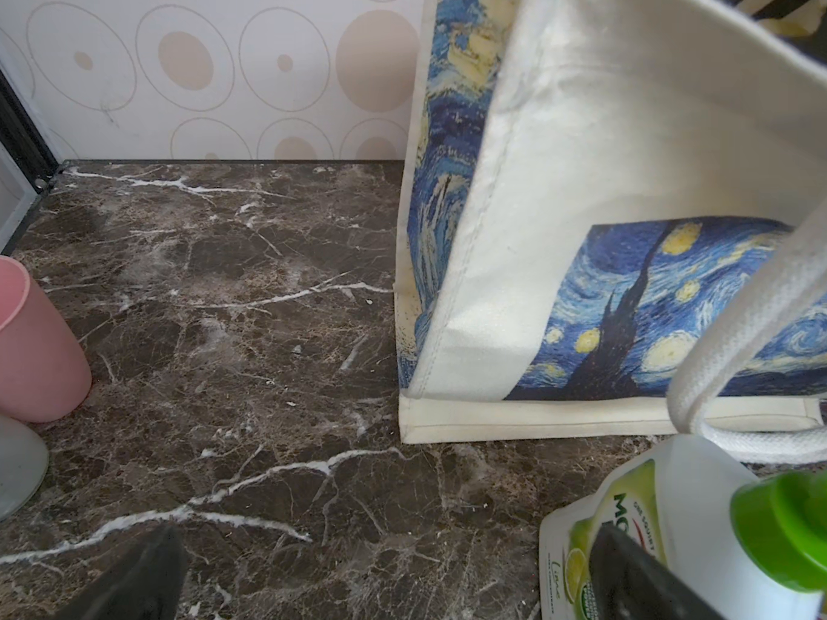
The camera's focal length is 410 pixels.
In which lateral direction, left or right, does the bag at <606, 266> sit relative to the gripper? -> Right, I think.
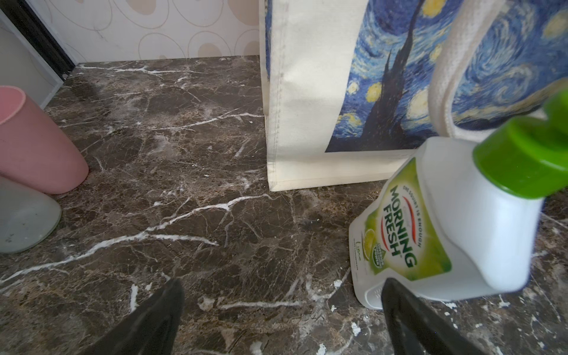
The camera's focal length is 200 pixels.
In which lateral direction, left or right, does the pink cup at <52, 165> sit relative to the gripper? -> Left, I think.
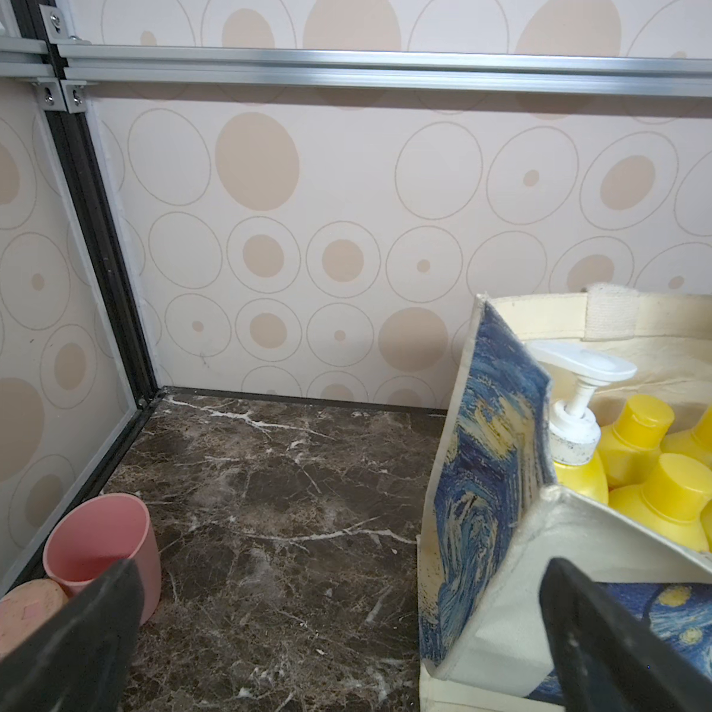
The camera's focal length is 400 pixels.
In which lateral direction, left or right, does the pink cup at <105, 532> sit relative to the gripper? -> Left, I think.
